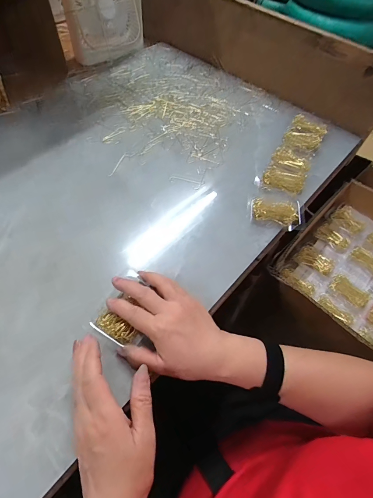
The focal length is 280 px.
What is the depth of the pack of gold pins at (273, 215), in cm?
45.7
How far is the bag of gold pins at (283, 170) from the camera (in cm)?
51.7
